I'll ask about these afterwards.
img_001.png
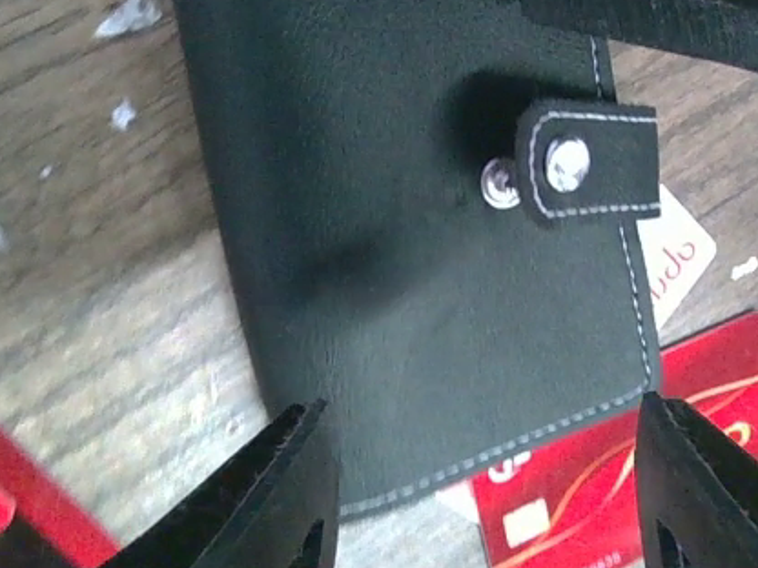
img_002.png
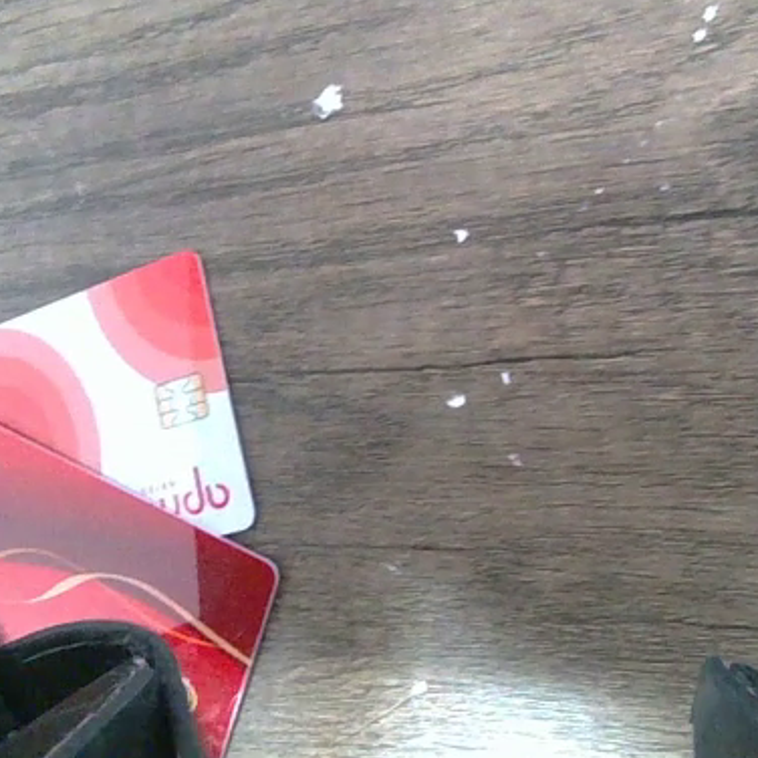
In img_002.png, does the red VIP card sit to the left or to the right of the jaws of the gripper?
left
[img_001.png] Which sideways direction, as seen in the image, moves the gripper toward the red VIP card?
right
